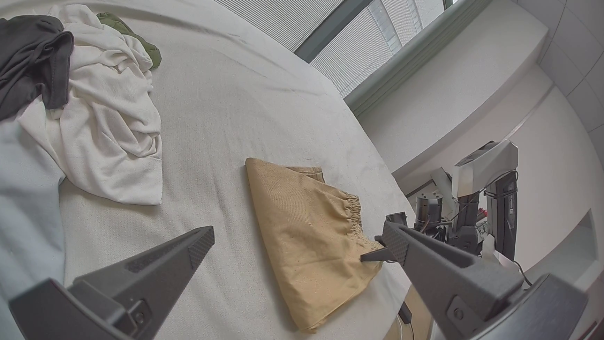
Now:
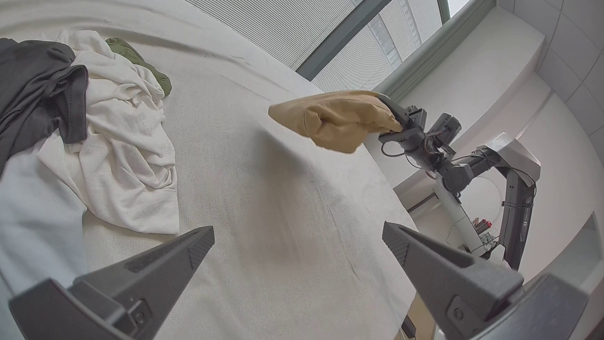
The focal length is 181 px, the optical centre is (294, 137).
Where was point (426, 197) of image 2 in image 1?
[424, 183]
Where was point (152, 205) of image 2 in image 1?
[134, 173]
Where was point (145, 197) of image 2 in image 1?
[127, 165]
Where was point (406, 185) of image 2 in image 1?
[404, 171]
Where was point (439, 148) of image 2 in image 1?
moved
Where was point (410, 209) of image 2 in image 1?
[408, 194]
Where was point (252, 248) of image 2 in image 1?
[242, 223]
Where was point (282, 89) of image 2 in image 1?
[278, 68]
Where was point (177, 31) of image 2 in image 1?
[170, 8]
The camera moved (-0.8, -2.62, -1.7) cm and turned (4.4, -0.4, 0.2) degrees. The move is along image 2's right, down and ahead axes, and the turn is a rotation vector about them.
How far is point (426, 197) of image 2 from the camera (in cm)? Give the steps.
Same point in image 1: (424, 183)
Lens distortion: too large to triangulate
Estimated depth ≈ 202.4 cm
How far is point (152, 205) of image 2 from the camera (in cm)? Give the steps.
Same point in image 1: (134, 173)
Lens distortion: too large to triangulate
Estimated depth ≈ 16.6 cm
